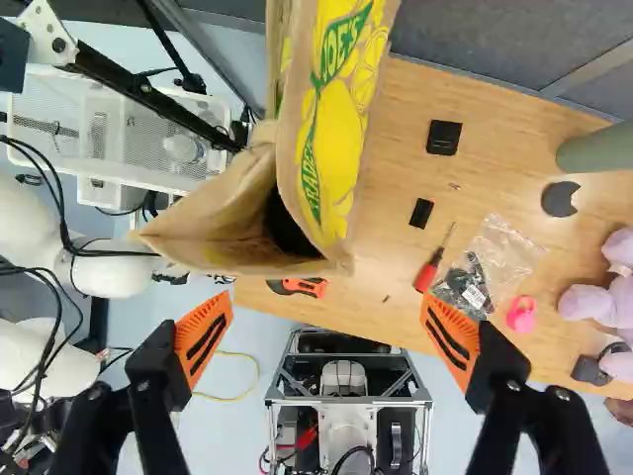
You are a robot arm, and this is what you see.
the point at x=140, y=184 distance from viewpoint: 49.4 cm
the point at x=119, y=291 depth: 46.0 cm
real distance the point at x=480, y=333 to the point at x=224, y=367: 153.7 cm
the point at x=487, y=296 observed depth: 52.2 cm
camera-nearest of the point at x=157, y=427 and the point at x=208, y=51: the point at x=157, y=427
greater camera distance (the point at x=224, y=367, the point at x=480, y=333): the point at x=224, y=367
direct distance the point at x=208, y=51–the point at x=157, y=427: 86.6 cm
